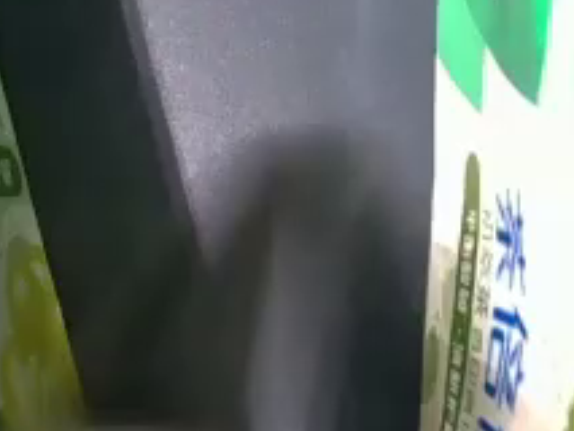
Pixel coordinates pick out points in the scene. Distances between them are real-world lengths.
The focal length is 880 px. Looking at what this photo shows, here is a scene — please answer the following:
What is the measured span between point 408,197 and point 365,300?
0.019m

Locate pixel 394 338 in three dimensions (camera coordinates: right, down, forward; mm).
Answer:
(18, 21, 149)

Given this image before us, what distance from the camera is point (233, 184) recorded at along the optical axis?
0.496ft

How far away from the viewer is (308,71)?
14.9 centimetres

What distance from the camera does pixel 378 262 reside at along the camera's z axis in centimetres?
14.9

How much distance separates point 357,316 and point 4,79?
0.068 m

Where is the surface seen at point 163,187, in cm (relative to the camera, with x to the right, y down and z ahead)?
(-1.9, -0.5, 15.2)

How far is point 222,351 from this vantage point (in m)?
0.153

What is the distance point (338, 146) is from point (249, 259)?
24mm

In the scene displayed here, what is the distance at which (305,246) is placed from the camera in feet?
0.495

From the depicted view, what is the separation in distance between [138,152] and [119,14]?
23 mm

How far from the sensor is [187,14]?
0.494ft

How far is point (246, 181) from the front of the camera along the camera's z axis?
15.1 centimetres

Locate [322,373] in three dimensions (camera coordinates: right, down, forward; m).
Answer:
(0.006, 0.027, 0.152)

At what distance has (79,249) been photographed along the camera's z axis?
154mm

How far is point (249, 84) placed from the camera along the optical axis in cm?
15.0
